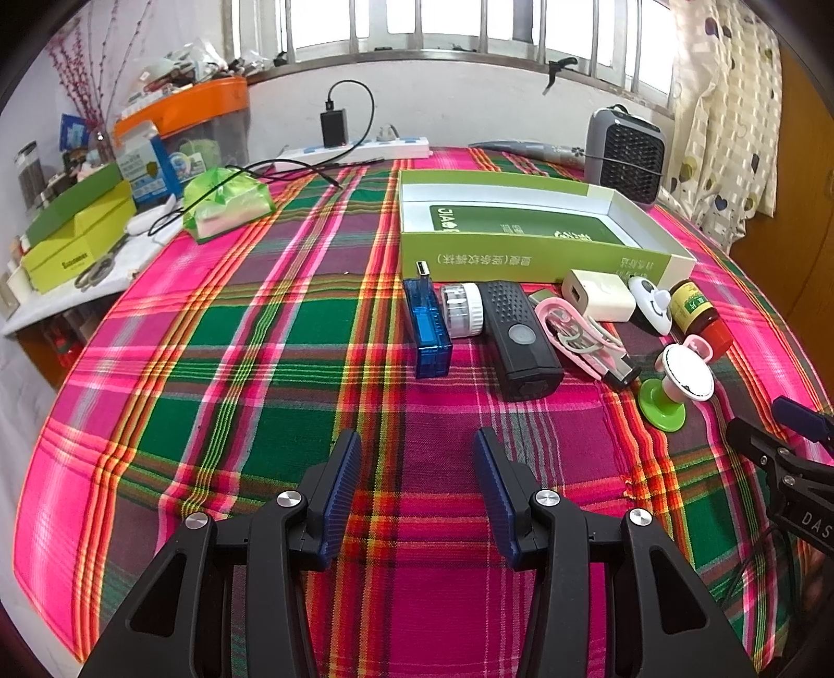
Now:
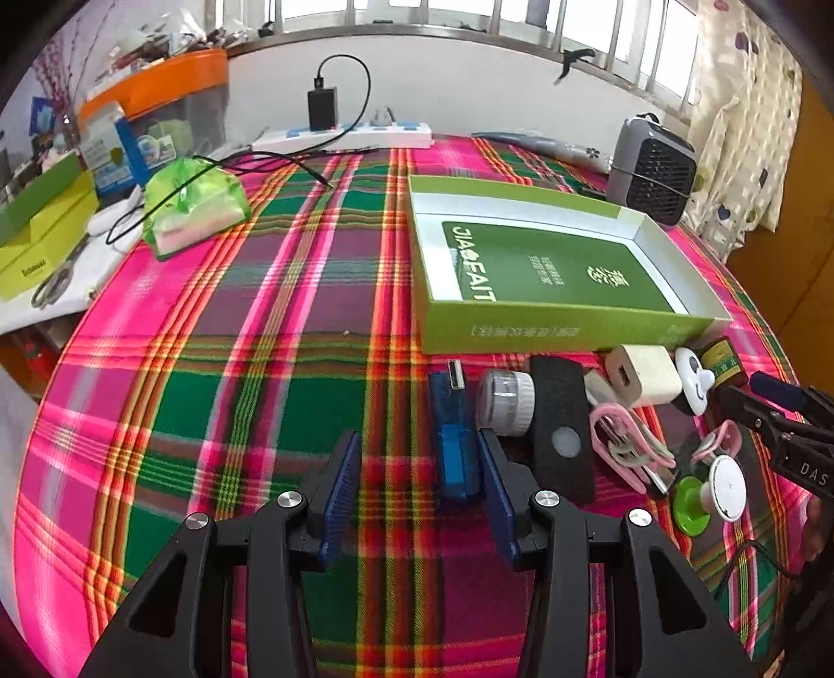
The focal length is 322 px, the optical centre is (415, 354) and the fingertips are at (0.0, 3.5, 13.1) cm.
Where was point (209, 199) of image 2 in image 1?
[242, 194]
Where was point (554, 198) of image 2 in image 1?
[529, 181]
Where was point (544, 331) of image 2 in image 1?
[498, 259]
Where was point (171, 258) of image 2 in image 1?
[209, 242]
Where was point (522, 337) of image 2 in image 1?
[480, 264]
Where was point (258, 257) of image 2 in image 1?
[281, 236]
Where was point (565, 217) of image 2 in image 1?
[541, 197]
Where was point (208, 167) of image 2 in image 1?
[239, 172]
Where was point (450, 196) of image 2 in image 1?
[436, 185]
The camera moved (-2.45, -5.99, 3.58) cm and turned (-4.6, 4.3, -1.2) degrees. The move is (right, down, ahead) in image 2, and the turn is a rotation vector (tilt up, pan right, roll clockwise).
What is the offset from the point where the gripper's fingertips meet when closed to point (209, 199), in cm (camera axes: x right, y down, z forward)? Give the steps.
Match in image 1: (242, 194)
Lens distortion: too large to triangulate
Depth by eye ≈ 19.3 cm
Right of the camera ≈ -16.2 cm
Down from the camera ≈ -12.2 cm
Offset = (right, down, depth) − fingertips = (-16.2, -12.2, 19.3) − (0.0, 3.5, 13.1) = (-16.2, -15.7, 6.2) cm
If I closed now, would that point be between the fingertips? no
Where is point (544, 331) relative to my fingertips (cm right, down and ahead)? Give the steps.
Match in image 1: (498, 259)
Lens distortion: small
Corrected for the turn = (498, 259) rotated by (4.6, -4.3, 1.2) degrees = (477, 234)
Parallax in y = 234 − 331 = -97 px
Pixels from centre = 234 − 354 = -120 px
Depth = (focal length × move down − pixels from centre × move ahead) ÷ parallax = (322 × (-5.99) − (-120) × 3.58) ÷ (-97) = (-1928.78 − (-429.6)) ÷ (-97) = -1499.18 ÷ (-97) = 15.5 cm
Right of the camera ≈ 6.6 cm
Down from the camera ≈ -1.2 cm
Offset = (right, down, depth) − fingertips = (6.6, -1.2, 15.5) − (0.0, 3.5, 13.1) = (6.6, -4.7, 2.4) cm
If I closed now, would that point be between the fingertips? no
